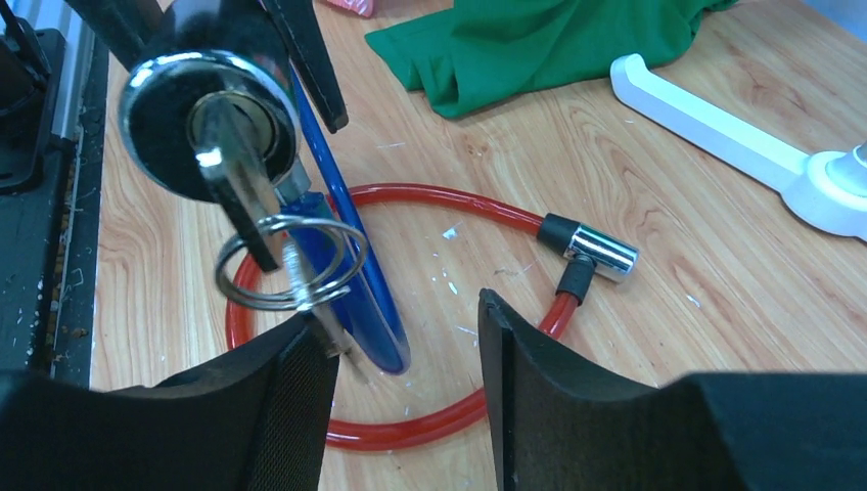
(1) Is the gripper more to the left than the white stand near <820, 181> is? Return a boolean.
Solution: True
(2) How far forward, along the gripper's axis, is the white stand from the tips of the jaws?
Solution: 0.141 m
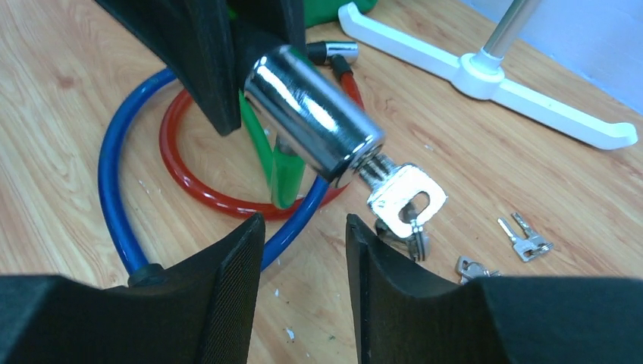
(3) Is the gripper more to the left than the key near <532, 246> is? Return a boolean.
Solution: True
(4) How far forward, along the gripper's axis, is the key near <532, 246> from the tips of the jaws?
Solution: 0.053 m
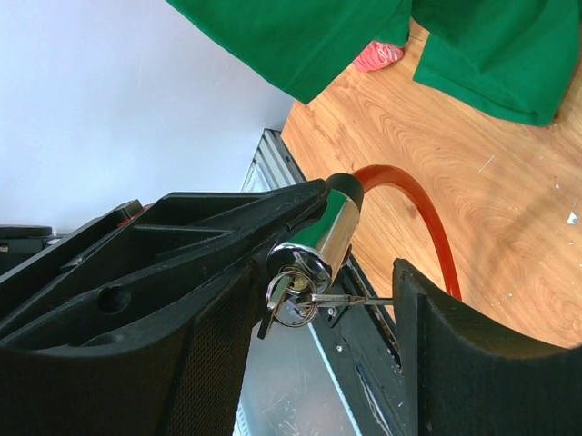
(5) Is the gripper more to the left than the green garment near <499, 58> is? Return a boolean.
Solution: True
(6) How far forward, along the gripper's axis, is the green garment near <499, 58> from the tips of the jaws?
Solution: 0.209 m
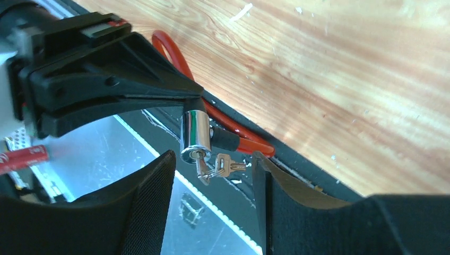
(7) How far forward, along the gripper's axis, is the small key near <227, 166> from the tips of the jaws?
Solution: 0.010 m
